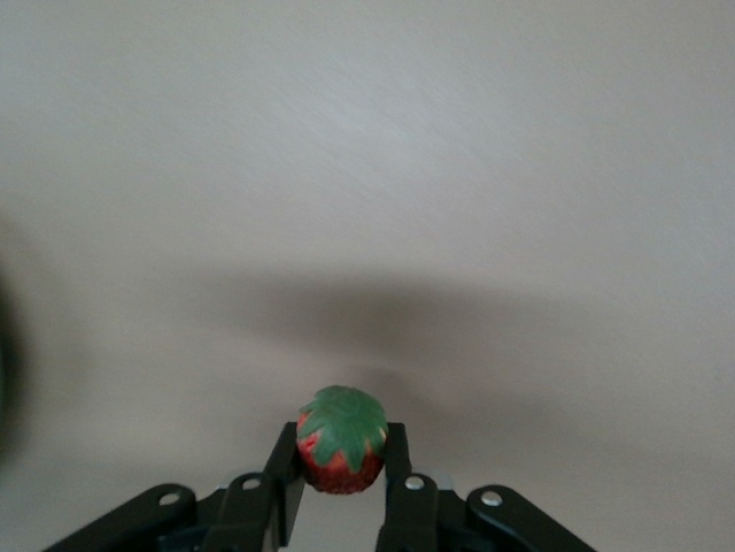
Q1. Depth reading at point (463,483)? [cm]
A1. 22.4

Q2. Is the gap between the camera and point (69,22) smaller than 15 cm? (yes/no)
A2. no

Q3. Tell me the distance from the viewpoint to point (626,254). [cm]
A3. 20.6

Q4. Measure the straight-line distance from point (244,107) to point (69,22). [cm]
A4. 8.5

